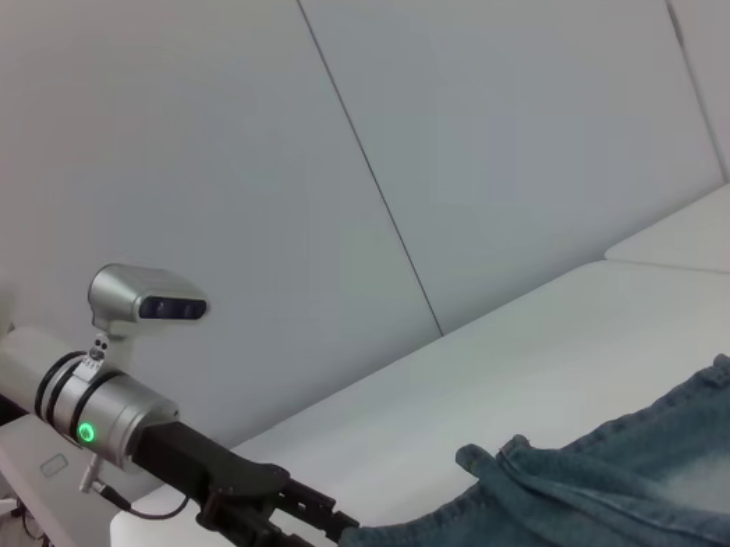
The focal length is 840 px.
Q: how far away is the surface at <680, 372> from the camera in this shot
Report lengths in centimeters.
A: 61.5
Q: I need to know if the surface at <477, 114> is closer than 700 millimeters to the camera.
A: no
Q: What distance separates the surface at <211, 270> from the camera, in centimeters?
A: 85.6
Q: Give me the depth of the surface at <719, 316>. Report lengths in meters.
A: 0.676
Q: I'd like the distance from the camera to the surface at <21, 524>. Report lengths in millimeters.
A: 2905
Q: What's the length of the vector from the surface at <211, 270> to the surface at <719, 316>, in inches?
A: 18.6
